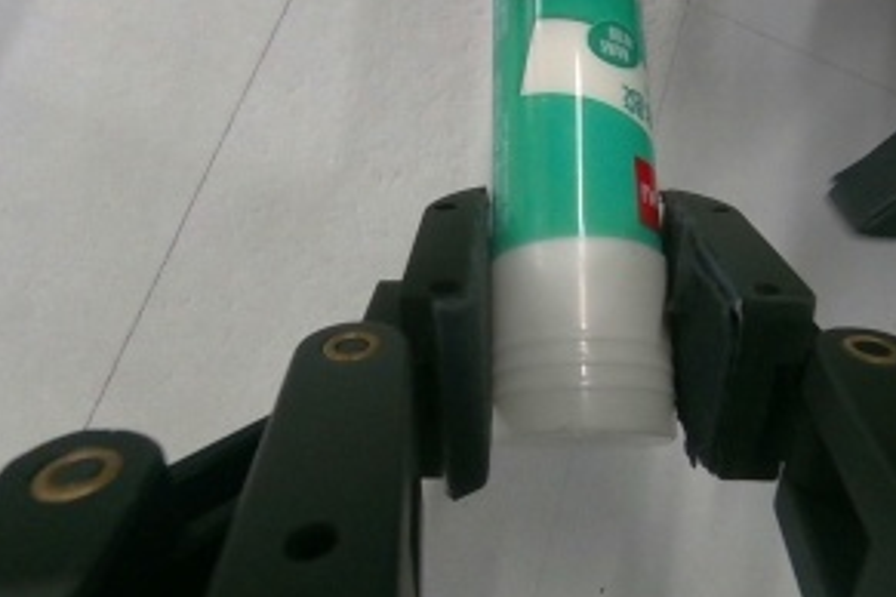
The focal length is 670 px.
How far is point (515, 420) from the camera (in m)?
0.083
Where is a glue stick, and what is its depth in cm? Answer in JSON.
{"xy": [580, 343], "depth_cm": 7.9}
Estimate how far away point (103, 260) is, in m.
0.132
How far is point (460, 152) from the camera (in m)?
0.155
